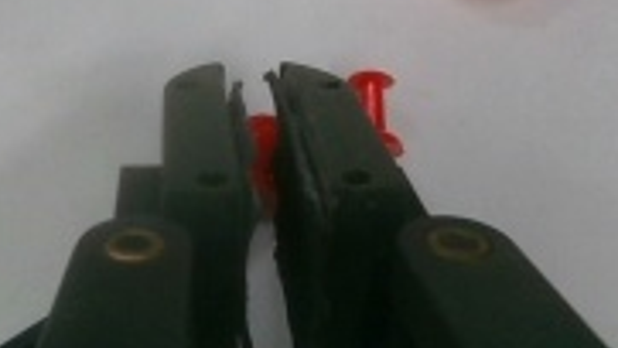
Is the spot at pixel (534, 29) or is the spot at pixel (203, 141) the farther one from the camera?
Answer: The spot at pixel (534, 29).
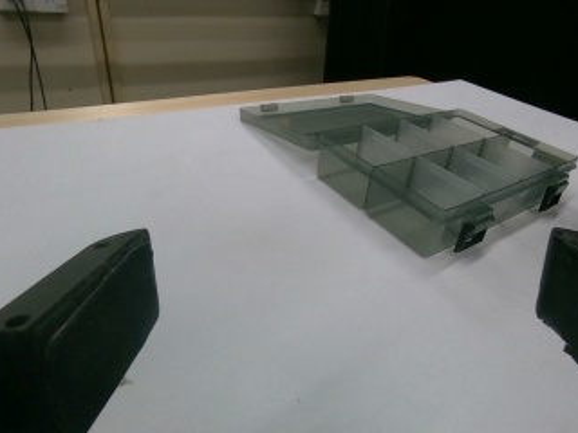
Is the spot at pixel (513, 240) or is the spot at pixel (401, 388) the farther one from the camera?
Answer: The spot at pixel (513, 240).
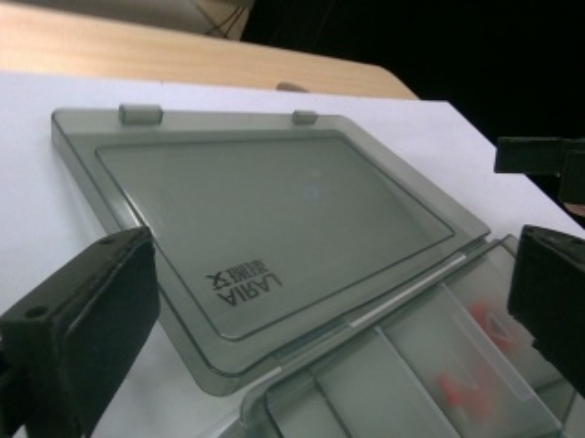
Is the spot at pixel (384, 139) or is the spot at pixel (414, 190) the farther one from the camera?
Answer: The spot at pixel (384, 139).
